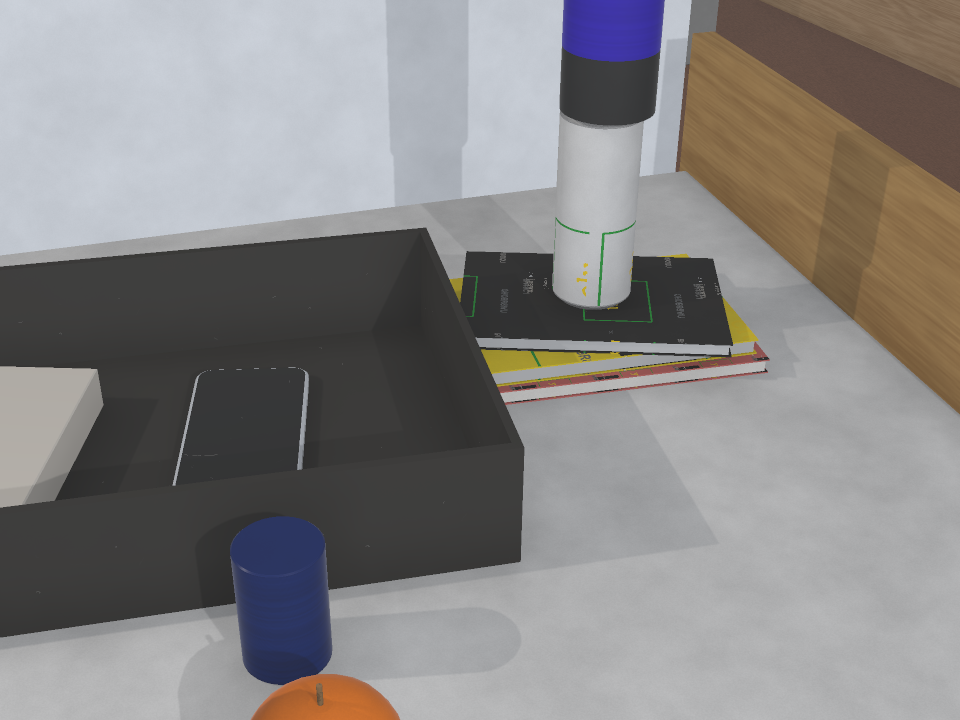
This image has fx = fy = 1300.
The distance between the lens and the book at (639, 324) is 849 mm.
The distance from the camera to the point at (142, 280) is 837 mm.
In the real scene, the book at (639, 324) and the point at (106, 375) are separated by 349 mm, point to point.
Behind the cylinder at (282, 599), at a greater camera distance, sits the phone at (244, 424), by 194 mm.
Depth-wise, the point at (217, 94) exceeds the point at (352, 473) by 403 mm.
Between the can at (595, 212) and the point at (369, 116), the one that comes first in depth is the can at (595, 212).
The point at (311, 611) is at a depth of 600 mm.
